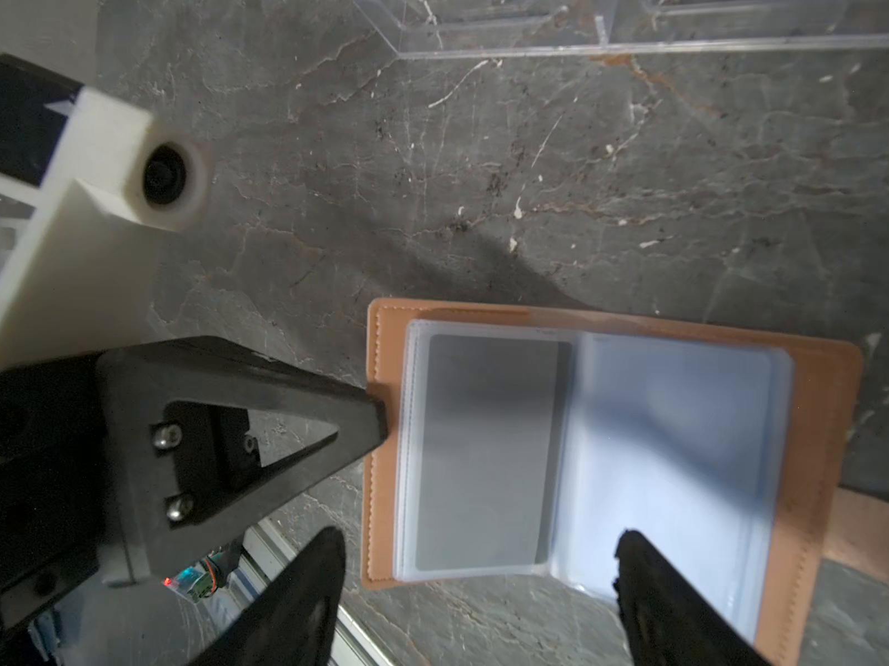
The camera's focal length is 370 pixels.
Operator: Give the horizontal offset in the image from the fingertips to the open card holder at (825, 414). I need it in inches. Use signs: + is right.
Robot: 4
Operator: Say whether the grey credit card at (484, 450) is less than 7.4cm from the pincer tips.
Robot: Yes
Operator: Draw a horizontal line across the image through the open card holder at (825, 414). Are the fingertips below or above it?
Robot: Below
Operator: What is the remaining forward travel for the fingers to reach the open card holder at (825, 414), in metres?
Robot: 0.02
